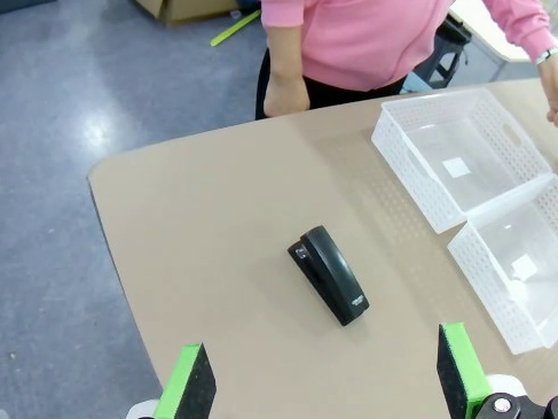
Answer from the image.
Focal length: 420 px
sensor-to-stapler distance: 46.6 cm
